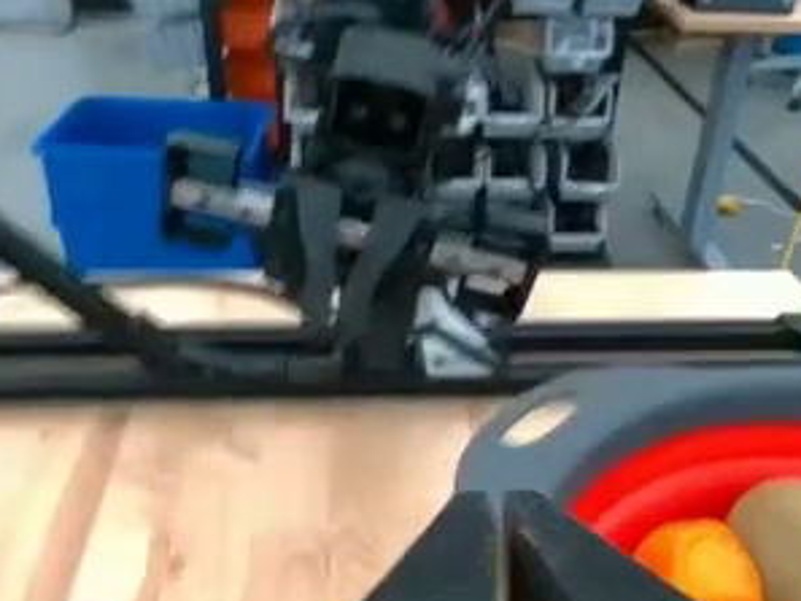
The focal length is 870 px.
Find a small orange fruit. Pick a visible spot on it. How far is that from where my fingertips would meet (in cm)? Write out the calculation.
Where the fingertips would meet: pixel (492, 523), depth ≈ 10.9 cm
Small orange fruit: pixel (694, 556), depth ≈ 24.1 cm
Forward = object depth - fingertip depth = 24.1 - 10.9 = 13.2 cm
Right of the fingertips ≈ 6.9 cm
Down from the fingertips ≈ 3.2 cm
Straight-line distance = sqrt(forward^2 + right^2 + down^2) = sqrt(13.2^2 + 6.9^2 + 3.2^2) = 15.2 cm
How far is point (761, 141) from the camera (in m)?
3.471
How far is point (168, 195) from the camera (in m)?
0.409
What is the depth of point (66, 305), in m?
0.565
